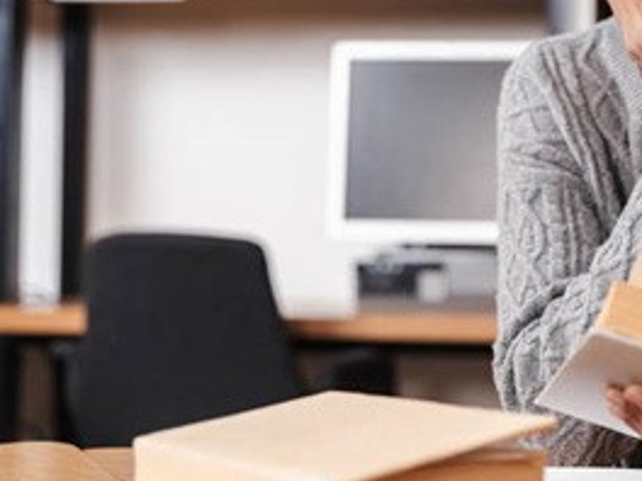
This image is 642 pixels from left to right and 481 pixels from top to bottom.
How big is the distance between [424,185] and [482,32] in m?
0.39

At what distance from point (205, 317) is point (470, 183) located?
67cm

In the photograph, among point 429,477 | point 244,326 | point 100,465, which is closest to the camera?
point 429,477

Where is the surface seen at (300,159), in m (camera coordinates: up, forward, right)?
(0.16, 3.46, -0.04)

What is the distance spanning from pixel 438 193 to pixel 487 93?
20cm

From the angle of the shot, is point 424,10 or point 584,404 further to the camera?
point 424,10

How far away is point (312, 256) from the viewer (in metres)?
3.46

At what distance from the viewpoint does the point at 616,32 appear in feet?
5.45

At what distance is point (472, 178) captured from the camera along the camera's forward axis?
10.3 ft

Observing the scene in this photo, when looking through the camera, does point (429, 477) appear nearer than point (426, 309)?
Yes

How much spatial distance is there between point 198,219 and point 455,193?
24.9 inches

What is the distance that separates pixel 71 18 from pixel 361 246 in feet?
2.41

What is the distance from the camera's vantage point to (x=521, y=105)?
1.61 m

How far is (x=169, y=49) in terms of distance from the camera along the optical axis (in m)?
3.51

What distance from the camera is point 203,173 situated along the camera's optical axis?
351 centimetres

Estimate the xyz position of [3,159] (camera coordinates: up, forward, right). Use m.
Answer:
(0.15, 3.23, -0.58)

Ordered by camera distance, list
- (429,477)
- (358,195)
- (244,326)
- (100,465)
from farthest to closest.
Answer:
1. (358,195)
2. (244,326)
3. (100,465)
4. (429,477)

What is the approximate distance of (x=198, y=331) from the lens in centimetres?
268

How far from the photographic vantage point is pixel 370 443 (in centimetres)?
95

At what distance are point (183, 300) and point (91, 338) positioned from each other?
20 cm

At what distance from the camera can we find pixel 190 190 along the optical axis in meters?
3.52

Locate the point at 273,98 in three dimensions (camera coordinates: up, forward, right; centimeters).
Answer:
(28, 347, -9)

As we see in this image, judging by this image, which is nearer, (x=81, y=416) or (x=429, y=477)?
(x=429, y=477)
